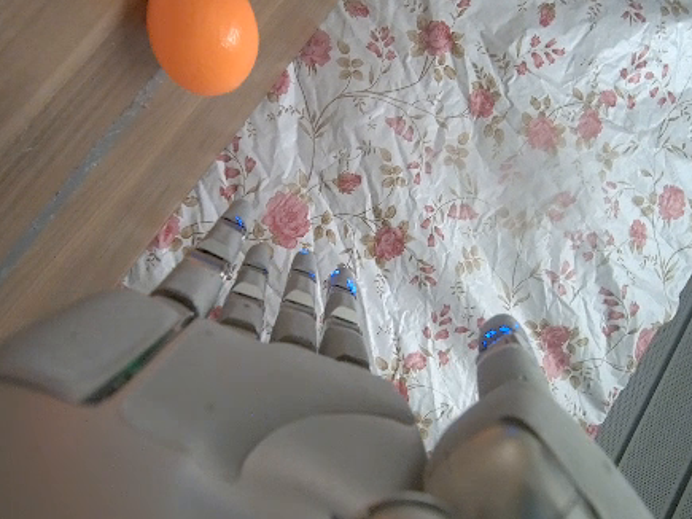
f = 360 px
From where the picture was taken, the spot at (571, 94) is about 63.4 cm away.
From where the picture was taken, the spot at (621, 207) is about 66.7 cm away.
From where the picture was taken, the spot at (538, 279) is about 64.3 cm away.
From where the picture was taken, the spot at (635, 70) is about 65.6 cm away.
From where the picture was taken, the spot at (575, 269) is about 64.6 cm away.
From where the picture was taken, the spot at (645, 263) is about 68.0 cm away.
